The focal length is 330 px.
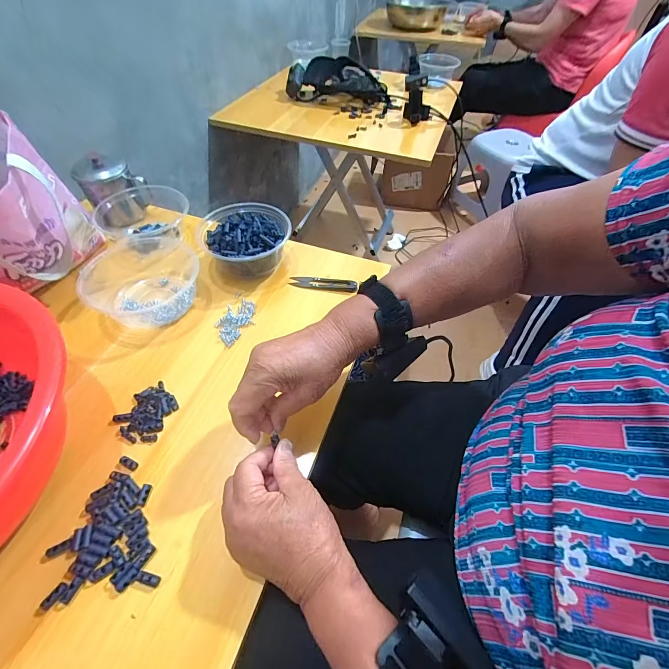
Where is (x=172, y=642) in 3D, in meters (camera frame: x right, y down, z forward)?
(-0.127, 0.242, 0.251)

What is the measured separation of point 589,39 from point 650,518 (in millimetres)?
1531

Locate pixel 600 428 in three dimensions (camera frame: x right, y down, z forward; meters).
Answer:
(0.158, 0.056, 0.193)

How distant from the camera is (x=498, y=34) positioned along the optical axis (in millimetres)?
1290

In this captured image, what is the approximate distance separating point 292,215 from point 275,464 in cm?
130.8

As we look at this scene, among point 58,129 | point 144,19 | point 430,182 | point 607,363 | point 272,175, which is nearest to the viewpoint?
point 607,363

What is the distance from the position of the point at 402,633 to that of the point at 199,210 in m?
0.952

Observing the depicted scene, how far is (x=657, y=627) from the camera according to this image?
135mm

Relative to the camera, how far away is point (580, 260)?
26.6cm

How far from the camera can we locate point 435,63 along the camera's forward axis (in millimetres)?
904

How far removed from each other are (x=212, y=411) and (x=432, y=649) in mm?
285

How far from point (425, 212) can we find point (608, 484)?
1377mm

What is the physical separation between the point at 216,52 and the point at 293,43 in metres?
0.274

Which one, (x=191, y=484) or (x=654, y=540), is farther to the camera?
(x=191, y=484)

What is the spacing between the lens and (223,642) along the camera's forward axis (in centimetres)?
25.1

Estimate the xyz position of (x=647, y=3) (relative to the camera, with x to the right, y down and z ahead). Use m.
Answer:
(1.404, -1.484, 1.499)

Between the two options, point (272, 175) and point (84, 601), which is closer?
point (84, 601)

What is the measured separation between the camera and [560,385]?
22.3 cm

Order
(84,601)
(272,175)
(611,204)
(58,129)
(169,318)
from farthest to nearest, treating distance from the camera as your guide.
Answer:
(272,175), (58,129), (169,318), (84,601), (611,204)

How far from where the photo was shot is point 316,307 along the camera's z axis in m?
0.477

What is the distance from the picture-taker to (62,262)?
0.440m

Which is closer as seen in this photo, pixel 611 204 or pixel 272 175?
pixel 611 204

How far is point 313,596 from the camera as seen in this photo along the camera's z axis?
228 millimetres
